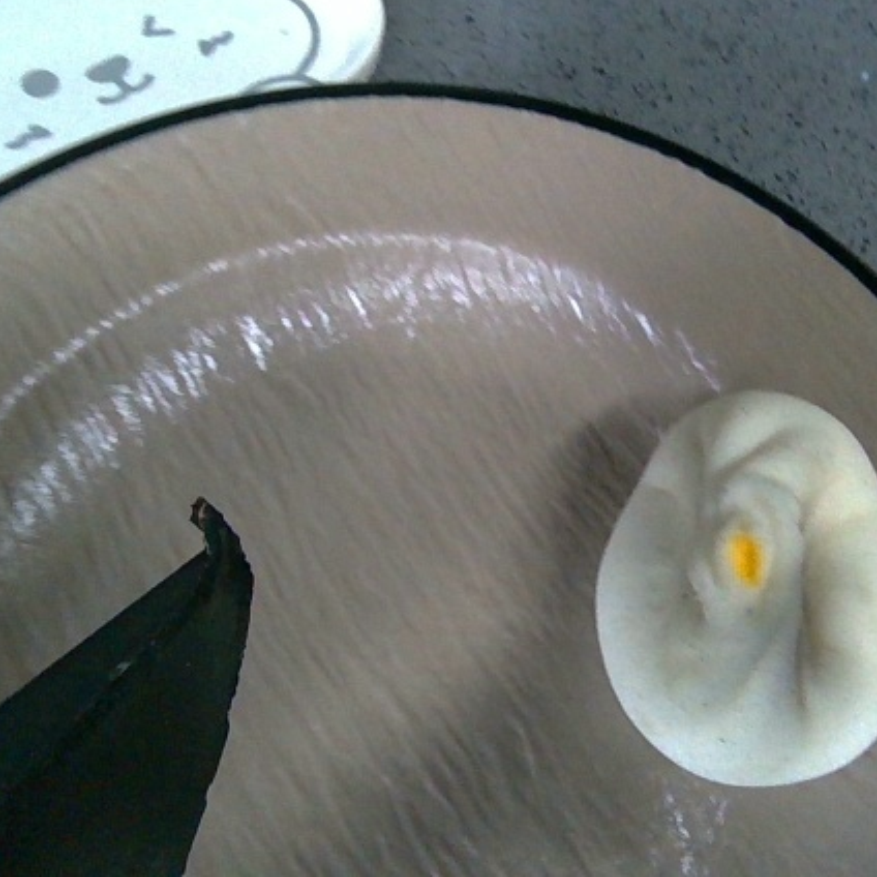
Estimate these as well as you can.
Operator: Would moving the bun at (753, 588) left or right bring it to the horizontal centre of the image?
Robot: Left
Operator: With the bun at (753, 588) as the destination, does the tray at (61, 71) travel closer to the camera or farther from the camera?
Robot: Closer
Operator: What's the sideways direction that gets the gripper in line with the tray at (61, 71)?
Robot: Left
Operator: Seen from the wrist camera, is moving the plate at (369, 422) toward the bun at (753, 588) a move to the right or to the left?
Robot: Right
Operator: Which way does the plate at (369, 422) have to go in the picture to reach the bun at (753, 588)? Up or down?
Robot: Down
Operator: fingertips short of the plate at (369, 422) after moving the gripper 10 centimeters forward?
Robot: No
